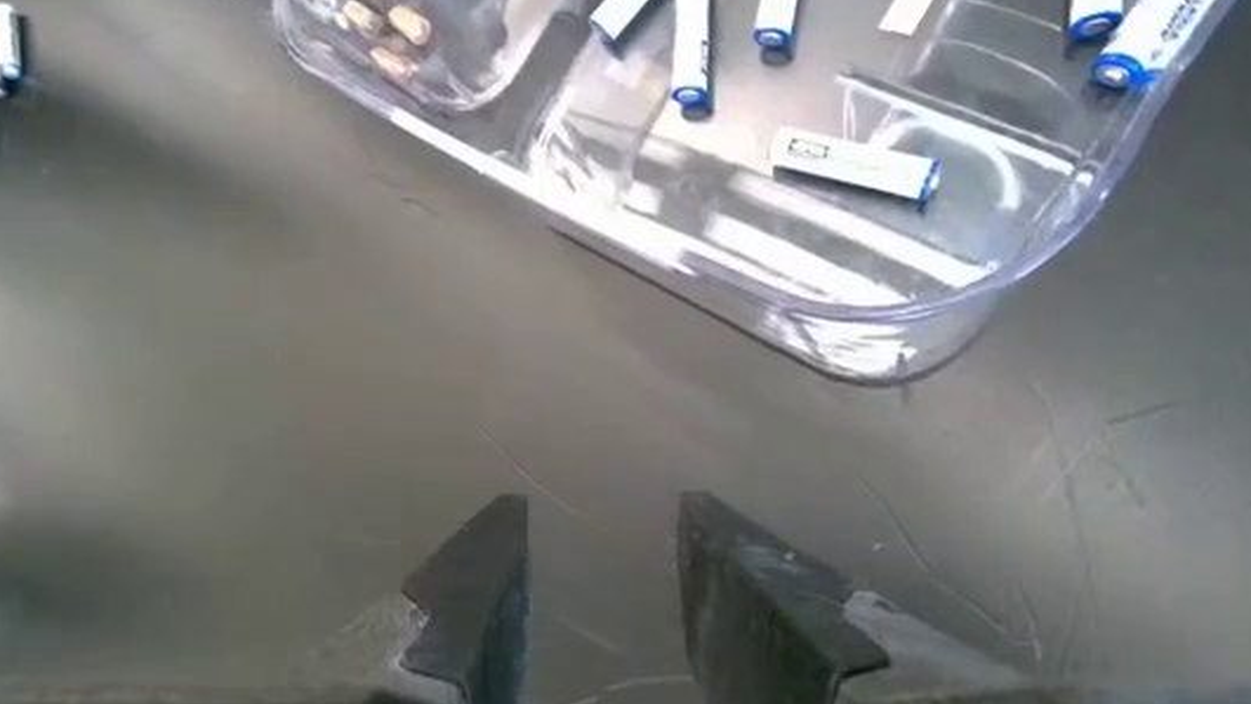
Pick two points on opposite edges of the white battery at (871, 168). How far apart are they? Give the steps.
Physical span ≈ 4.5 cm
Opposite edges: (771, 146), (939, 183)
Span in pixels = √((939 - 771)² + (183 - 146)²) = 172 px
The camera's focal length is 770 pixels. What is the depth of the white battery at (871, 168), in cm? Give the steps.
Depth = focal length · physical span / span in pixels = 770 · 4.5 / 172 = 20.1 cm
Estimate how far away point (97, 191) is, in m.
0.369
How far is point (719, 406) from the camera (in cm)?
22.1
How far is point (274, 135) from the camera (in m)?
0.322
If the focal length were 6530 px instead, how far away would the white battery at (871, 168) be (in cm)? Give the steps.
Depth = focal length · physical span / span in pixels = 6530 · 4.5 / 172 = 170.8 cm
